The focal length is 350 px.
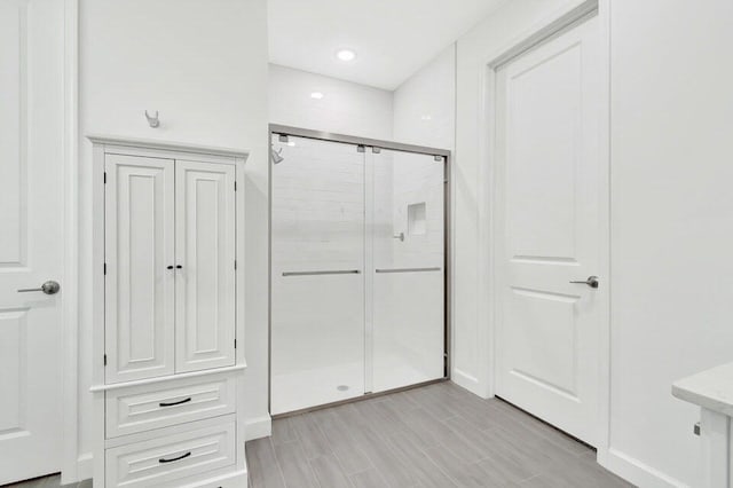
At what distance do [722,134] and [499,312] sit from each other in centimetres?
153

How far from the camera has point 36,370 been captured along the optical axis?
1.66 meters

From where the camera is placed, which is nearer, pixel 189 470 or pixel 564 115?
pixel 189 470

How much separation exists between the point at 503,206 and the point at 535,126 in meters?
0.56

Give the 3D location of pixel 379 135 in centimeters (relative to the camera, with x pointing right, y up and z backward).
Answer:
(14, 117, -373)

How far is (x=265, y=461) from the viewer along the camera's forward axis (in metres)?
1.79

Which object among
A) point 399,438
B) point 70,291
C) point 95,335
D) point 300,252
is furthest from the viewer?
point 300,252

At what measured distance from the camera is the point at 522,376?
232 cm

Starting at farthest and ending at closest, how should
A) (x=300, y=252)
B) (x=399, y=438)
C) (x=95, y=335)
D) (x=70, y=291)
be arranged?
1. (x=300, y=252)
2. (x=399, y=438)
3. (x=70, y=291)
4. (x=95, y=335)

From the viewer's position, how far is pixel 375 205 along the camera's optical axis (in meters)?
2.65

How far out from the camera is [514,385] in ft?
7.77

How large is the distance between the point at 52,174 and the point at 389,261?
6.76ft

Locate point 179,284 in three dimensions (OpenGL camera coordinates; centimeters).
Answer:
(-83, -18, -153)

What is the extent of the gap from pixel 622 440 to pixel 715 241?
39.8 inches

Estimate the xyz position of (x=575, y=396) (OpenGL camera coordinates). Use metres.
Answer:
(1.20, -0.88, -1.99)

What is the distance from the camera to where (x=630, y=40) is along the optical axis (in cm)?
161

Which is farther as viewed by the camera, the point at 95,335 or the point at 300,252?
the point at 300,252

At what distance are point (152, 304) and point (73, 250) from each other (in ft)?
1.91

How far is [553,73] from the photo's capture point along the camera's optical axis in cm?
210

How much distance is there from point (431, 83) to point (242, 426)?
2.99 metres

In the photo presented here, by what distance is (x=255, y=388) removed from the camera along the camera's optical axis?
2.01m

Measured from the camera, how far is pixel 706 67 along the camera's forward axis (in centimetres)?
137
